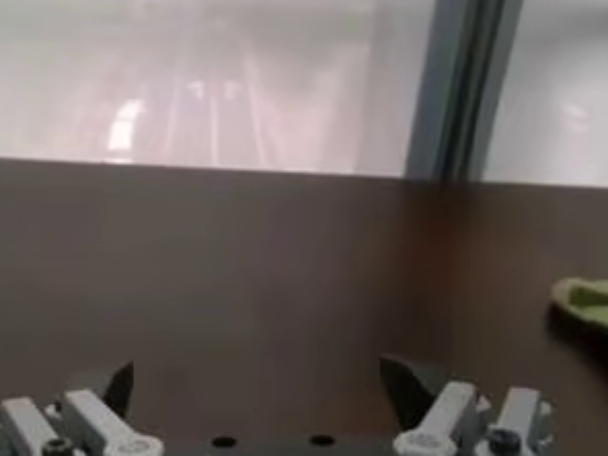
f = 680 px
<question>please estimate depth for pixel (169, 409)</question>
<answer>36.8 cm</answer>
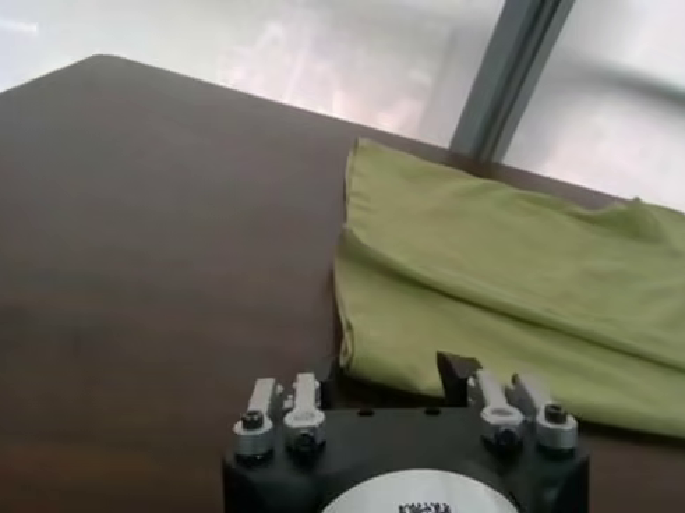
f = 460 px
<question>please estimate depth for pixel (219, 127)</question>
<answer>45.3 cm</answer>
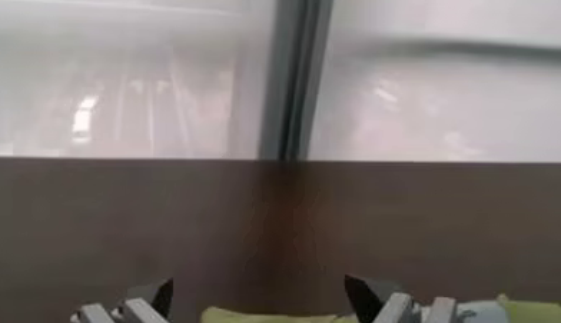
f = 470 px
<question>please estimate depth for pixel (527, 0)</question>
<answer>82.0 cm</answer>
